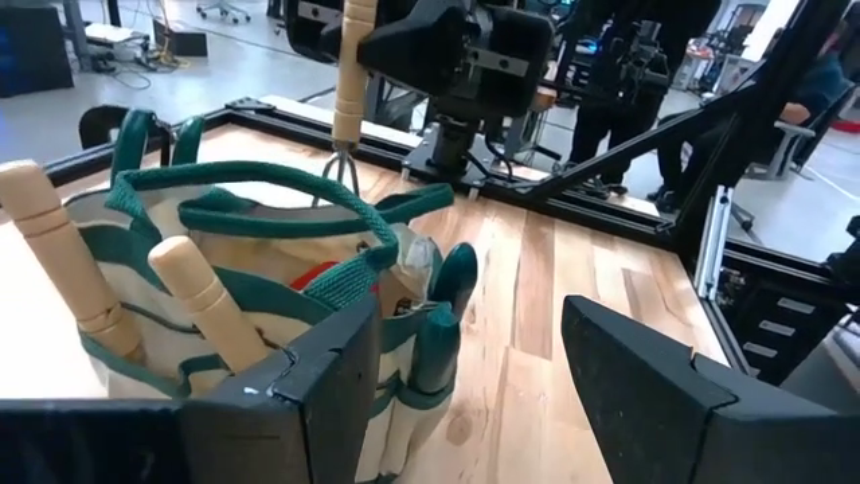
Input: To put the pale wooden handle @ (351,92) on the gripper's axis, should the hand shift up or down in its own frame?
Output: up
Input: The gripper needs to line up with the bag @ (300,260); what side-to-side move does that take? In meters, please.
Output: 0.060m to the left
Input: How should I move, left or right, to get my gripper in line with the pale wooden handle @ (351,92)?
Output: left
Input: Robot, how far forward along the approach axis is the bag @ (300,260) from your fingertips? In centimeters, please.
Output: 5.5cm
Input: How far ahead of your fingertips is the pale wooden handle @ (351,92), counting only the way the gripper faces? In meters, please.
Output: 0.169m
